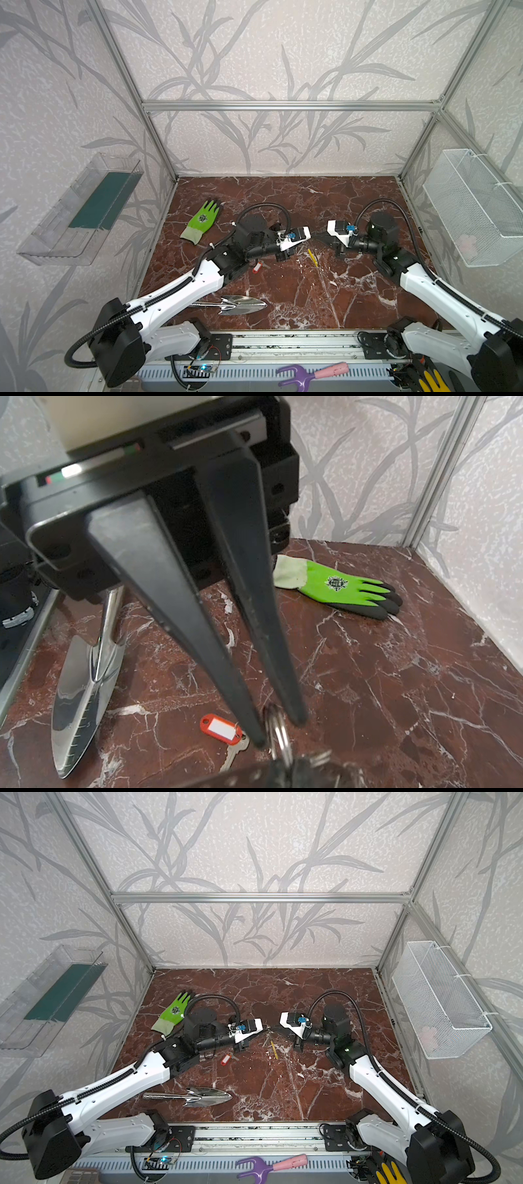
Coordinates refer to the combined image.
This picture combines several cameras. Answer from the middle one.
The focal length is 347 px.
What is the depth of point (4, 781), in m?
0.306
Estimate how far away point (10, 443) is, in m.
0.620
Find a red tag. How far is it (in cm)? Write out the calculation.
Pixel: (221, 729)
Edges: (201, 720), (242, 739)
Apparent span = √((242 − 201)² + (739 − 720)²) = 45 px
Real span ≈ 5.1 cm
Depth = focal length × real span ÷ apparent span = 347 × 5.1 ÷ 45 = 39.3 cm
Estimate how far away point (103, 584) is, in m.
0.146
